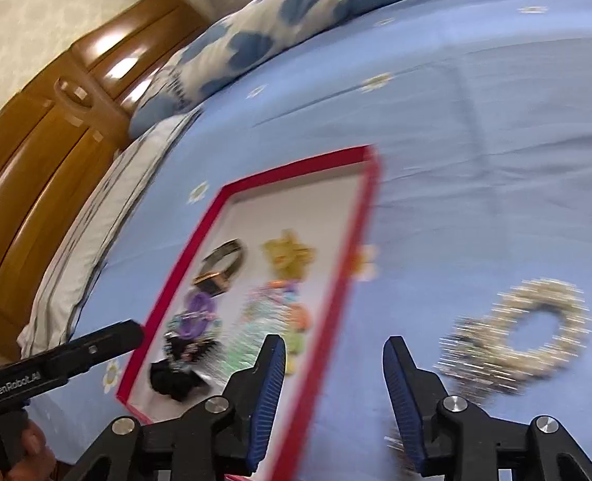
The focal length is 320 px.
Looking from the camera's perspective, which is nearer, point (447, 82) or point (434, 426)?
point (434, 426)

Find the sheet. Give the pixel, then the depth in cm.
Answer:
[532,153], 20.7 cm

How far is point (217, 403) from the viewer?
7.7 centimetres

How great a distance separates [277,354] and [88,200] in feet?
3.480

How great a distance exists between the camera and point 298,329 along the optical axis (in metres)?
0.223

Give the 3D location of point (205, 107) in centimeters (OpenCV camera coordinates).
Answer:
(-27.5, -39.7, 87.9)

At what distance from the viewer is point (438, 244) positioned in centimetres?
21.4

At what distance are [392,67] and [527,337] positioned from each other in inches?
16.69

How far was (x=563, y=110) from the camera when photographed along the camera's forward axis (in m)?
0.207

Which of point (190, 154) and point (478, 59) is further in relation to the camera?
point (190, 154)

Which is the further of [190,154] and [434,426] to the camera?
[190,154]

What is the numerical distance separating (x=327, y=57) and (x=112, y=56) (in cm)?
105.5

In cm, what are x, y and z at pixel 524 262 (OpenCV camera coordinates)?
(14.4, 1.2, 16.6)

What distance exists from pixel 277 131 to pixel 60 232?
2.851ft

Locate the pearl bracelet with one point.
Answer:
(537, 331)

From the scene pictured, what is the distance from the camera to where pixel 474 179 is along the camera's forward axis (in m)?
0.228

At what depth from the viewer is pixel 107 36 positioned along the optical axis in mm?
1026

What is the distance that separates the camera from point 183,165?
651mm

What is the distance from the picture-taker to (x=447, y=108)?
29.7 centimetres
